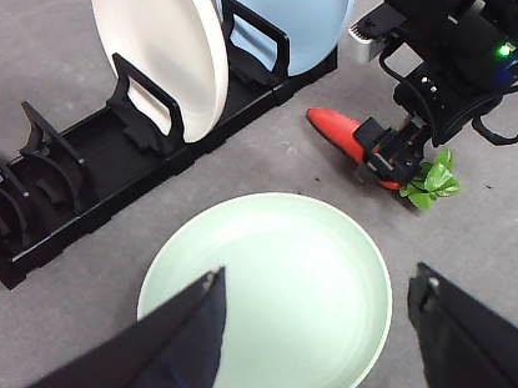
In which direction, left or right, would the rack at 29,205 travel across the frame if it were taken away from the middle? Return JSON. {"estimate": "left"}
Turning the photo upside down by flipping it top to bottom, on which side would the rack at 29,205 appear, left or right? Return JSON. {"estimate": "left"}
